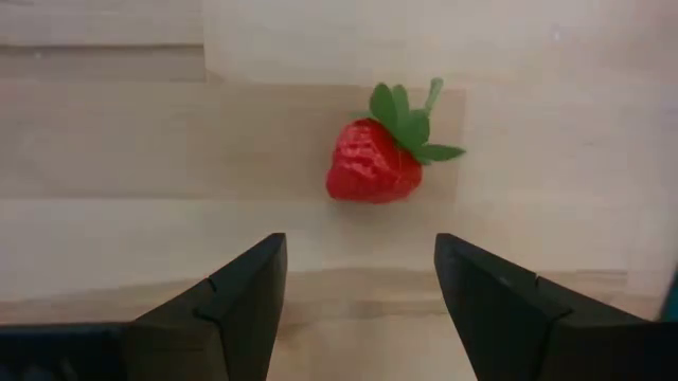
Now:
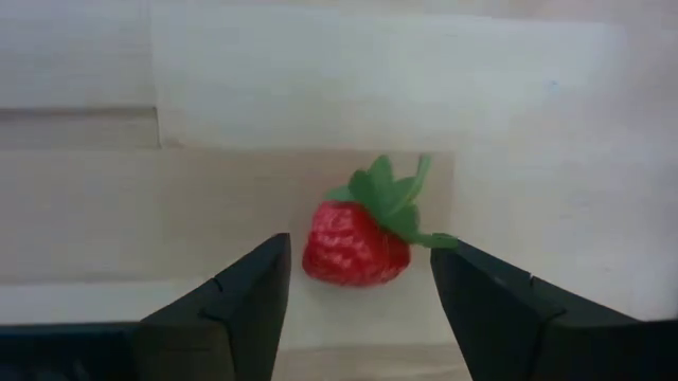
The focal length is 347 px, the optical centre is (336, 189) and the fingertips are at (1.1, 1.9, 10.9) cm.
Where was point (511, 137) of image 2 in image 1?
[518, 79]
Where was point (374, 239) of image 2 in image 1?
[390, 151]
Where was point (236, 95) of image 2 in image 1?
[273, 36]
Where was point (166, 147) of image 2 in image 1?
[212, 81]
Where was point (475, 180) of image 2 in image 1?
[485, 117]
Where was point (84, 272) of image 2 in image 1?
[143, 190]
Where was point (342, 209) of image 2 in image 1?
[362, 124]
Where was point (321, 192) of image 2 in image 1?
[344, 119]
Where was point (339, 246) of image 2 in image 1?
[360, 156]
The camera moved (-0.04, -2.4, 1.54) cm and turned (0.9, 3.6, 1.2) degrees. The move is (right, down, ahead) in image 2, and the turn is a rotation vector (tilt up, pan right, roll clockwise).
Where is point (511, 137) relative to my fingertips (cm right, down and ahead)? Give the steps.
In image 1: (518, 79)
Lens distortion: small
Corrected for the turn = (518, 79) rotated by (-0.9, -3.6, -1.2) degrees = (488, 85)
Shift in y = 85 - 137 = -52 px
Pixels from centre = 85 - 189 = -104 px
Depth = (focal length * move down - pixels from centre * move ahead) / shift = (347 * (-2.4) - (-104) * 1.54) / (-52) = (-832.8 - (-160.16)) / (-52) = -672.64 / (-52) = 12.9 cm
Right of the camera = (x - centre x) * depth / focal length = (511 - 336) * 12.9 / 347 = 6.5 cm
Down from the camera = (y - centre y) * depth / focal length = (137 - 189) * 12.9 / 347 = -1.9 cm
Offset = (right, down, depth) - fingertips = (6.5, -1.9, 12.9) - (1.1, 1.9, 10.9) = (5.4, -3.8, 2.0) cm
Is that point where the fingertips would close? no
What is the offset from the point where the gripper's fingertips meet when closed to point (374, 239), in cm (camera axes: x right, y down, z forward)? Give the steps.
In image 1: (390, 151)
Lens distortion: small
Corrected for the turn = (390, 151) rotated by (-0.9, -3.6, -1.2) degrees = (367, 156)
Shift in y = 156 - 239 = -83 px
Pixels from centre = 156 - 189 = -33 px
Depth = (focal length * move down - pixels from centre * move ahead) / shift = (347 * (-2.4) - (-33) * 1.54) / (-83) = (-832.8 - (-50.82)) / (-83) = -781.98 / (-83) = 9.4 cm
Right of the camera = (x - centre x) * depth / focal length = (374 - 336) * 9.4 / 347 = 1.0 cm
Down from the camera = (y - centre y) * depth / focal length = (239 - 189) * 9.4 / 347 = 1.4 cm
Offset = (right, down, depth) - fingertips = (1.0, 1.4, 9.4) - (1.1, 1.9, 10.9) = (-0.1, -0.5, -1.5) cm
Is that point where the fingertips would close? yes
